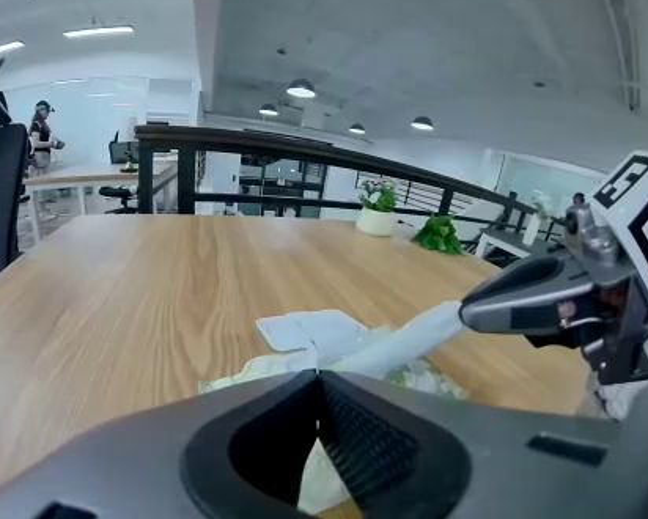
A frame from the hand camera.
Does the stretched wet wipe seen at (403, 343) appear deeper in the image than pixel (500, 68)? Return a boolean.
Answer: False
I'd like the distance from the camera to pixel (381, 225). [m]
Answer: Roughly 0.744 meters.
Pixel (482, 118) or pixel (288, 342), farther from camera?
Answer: Pixel (482, 118).
